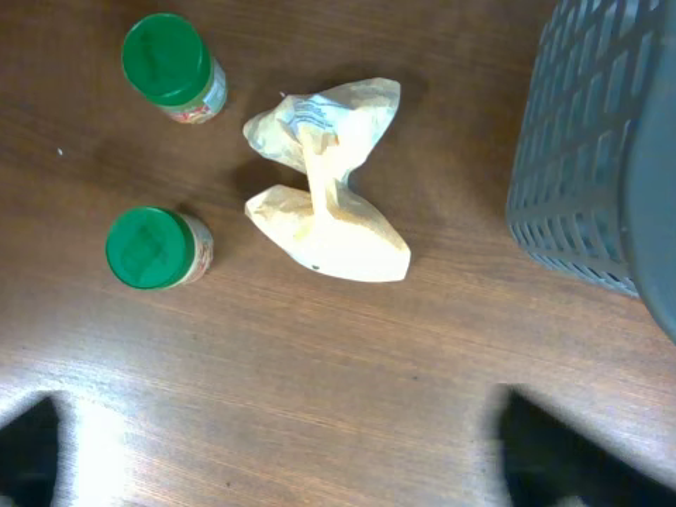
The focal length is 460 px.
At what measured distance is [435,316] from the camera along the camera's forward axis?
0.42m

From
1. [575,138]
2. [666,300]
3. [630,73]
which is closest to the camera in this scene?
[666,300]

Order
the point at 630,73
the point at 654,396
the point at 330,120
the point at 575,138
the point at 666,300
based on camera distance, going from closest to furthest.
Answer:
the point at 666,300, the point at 630,73, the point at 575,138, the point at 330,120, the point at 654,396

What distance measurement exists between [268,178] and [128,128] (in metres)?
0.15

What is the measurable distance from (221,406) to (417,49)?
14.97 inches

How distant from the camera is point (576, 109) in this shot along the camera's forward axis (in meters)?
0.25

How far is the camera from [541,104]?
1.080 ft

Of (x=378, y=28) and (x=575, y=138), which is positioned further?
(x=378, y=28)

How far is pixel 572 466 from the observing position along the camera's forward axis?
0.277ft

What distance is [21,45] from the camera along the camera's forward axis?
434 mm

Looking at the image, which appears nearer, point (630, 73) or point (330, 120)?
point (630, 73)

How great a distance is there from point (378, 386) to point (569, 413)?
6.77 inches

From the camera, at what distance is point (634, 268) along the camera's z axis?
0.14 m

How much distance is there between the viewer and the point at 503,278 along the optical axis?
0.42 m

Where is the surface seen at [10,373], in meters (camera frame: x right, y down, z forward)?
(-0.328, 0.121, 0.432)

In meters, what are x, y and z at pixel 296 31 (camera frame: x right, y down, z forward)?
(-0.040, -0.209, 0.429)

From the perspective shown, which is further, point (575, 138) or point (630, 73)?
point (575, 138)

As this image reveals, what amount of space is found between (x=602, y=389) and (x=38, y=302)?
1.761 feet

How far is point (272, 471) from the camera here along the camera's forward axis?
1.400ft

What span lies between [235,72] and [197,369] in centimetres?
28.6

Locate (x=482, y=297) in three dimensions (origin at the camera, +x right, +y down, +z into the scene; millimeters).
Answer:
(130, 40, 424)

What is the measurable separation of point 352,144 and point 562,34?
16.1 cm

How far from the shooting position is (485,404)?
1.391ft
